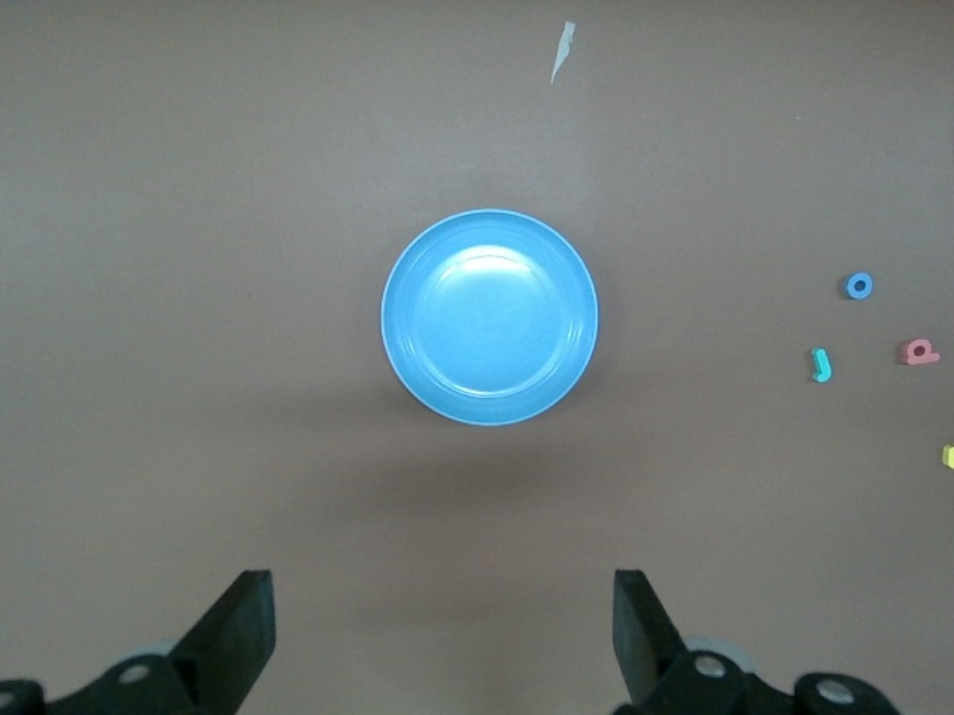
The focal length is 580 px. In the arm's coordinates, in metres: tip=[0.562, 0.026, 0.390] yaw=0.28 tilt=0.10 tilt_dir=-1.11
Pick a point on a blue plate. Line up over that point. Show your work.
Blue plate: at (488, 306)
Spot straight below the gripper: (462, 353)
Gap right in the image ≈ 0.025 m
Gap up in the image ≈ 0.044 m
Image right, in the arm's axes = (cos(yaw), sin(yaw)) = (cos(0.28), sin(0.28)) = (0.961, 0.276)
Image up, in the arm's axes = (-sin(yaw), cos(yaw)) = (-0.276, 0.961)
Move = gap right × image right + gap up × image up = 0.025 × (0.961, 0.276) + 0.044 × (-0.276, 0.961) = (0.012, 0.049) m
Target = tip + move = (0.562, 0.026) + (0.012, 0.049) = (0.574, 0.075) m
Length of the move = √(0.012² + 0.049²) = 0.050 m
Lined up already (within 0.02 m)? 0.050 ≥ 0.02, so no
